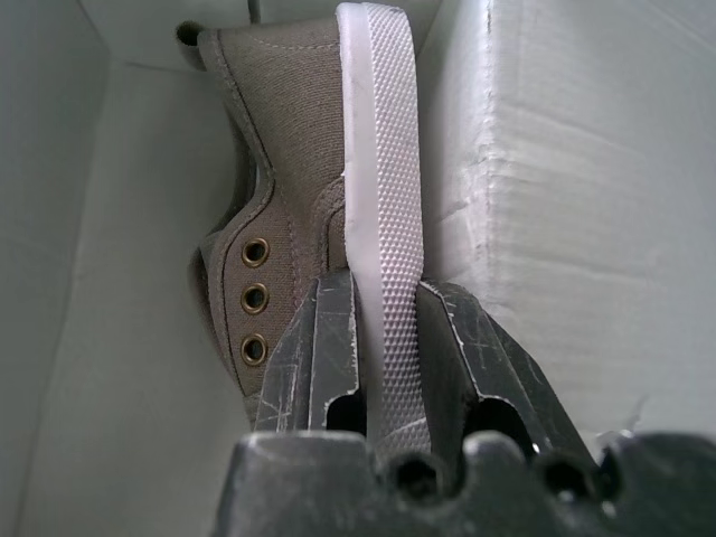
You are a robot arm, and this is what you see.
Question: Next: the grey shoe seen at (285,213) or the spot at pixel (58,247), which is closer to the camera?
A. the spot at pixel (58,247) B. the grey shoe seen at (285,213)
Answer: B.

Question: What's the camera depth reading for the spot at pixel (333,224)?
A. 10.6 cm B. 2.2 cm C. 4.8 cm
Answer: A.

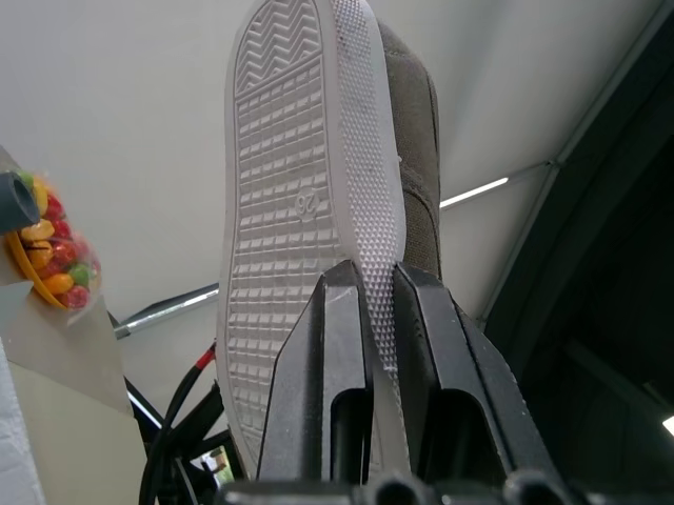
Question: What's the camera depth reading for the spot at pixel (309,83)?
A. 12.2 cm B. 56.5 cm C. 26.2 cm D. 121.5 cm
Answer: A.

